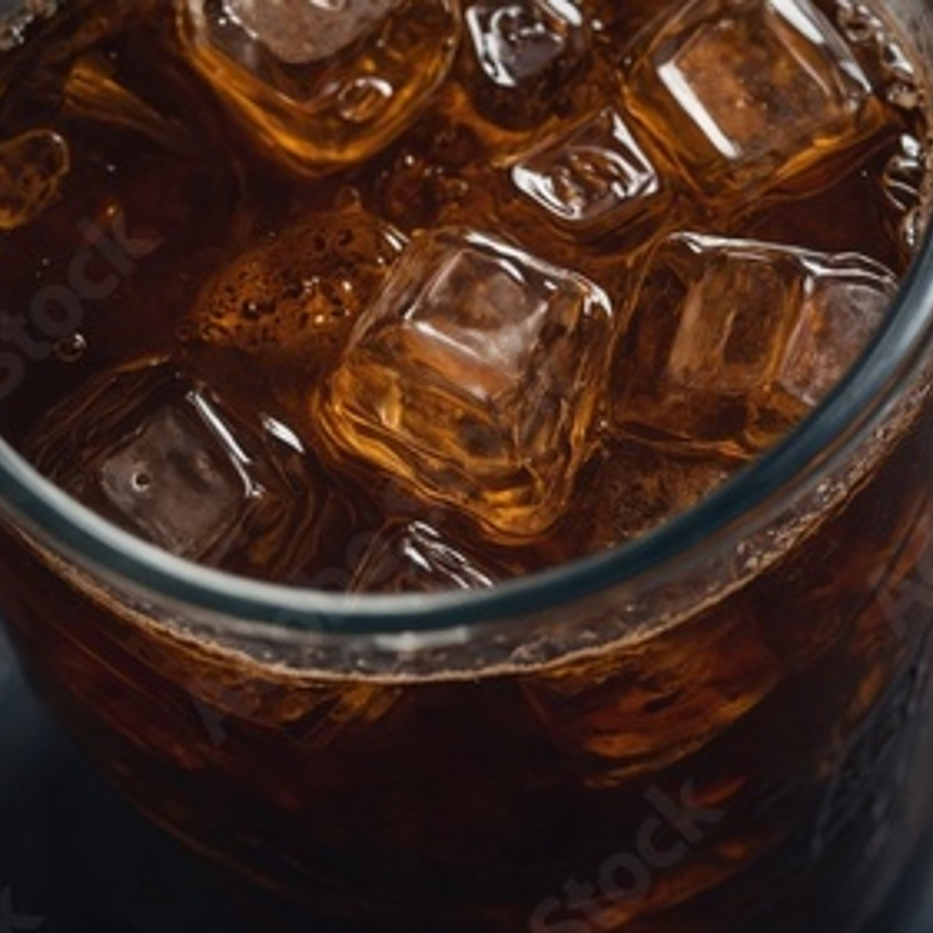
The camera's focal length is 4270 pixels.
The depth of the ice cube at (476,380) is 317 mm.
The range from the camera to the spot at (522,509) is 315 mm.
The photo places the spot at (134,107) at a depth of 339 mm.
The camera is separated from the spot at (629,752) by 313 mm.
